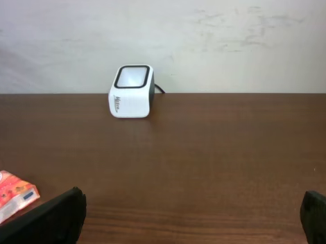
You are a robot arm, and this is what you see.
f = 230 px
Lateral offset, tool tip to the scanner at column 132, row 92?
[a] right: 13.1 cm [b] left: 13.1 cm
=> b
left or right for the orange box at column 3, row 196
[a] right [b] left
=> b
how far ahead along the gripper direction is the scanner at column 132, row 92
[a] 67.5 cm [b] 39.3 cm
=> b
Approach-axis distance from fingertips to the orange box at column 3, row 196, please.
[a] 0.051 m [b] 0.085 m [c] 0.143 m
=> c
